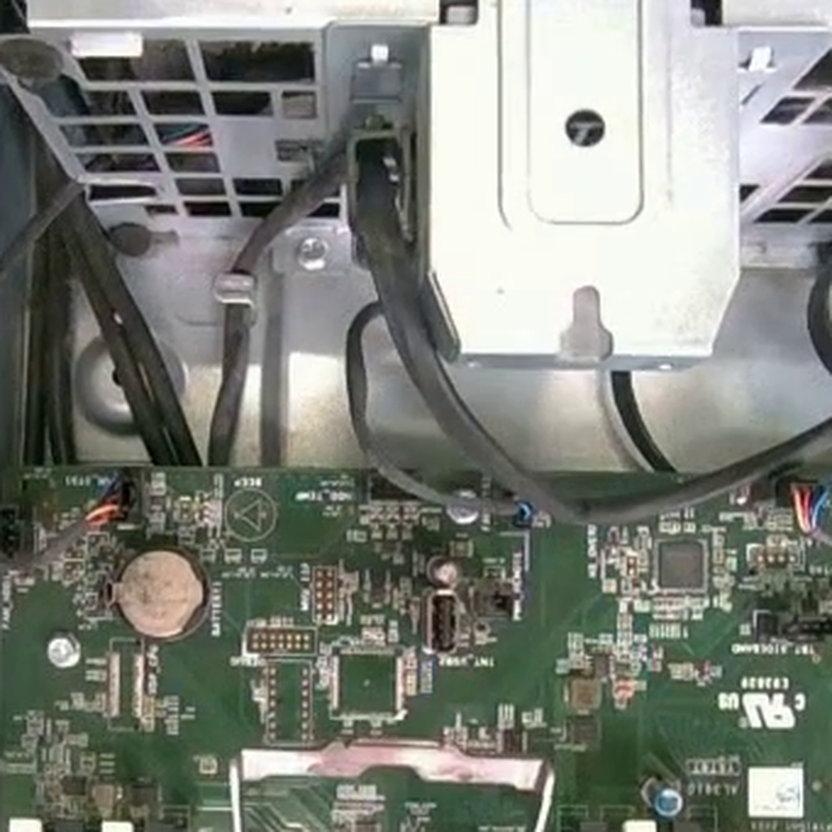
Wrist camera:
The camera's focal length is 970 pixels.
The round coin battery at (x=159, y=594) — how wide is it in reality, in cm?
Best guess: 2.1 centimeters.
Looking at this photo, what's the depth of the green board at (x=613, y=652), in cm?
22.8 centimeters or so.
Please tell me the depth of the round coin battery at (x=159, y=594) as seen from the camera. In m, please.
0.224 meters or so.
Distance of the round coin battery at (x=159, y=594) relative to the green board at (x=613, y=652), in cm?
approx 10.7 centimeters
